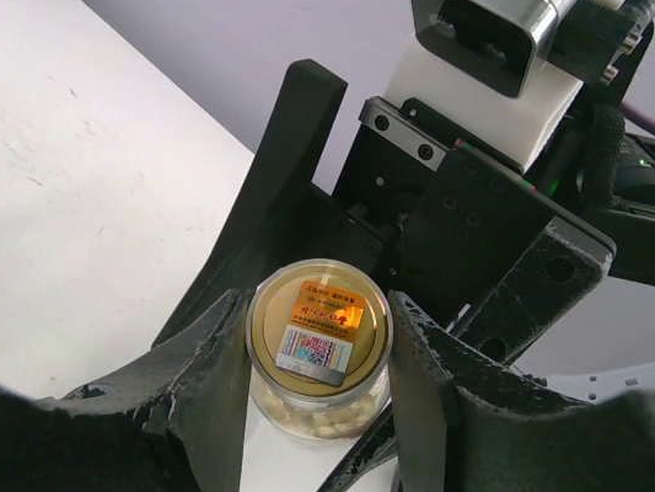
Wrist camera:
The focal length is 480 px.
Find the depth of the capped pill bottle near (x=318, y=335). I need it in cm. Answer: ~12.7cm
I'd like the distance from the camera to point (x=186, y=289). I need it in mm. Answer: ~435mm
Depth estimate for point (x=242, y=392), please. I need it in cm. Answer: ~12.4cm
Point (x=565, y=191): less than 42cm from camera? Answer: yes
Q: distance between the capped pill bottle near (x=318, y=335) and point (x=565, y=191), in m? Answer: ~0.117m
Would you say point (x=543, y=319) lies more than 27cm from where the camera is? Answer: no
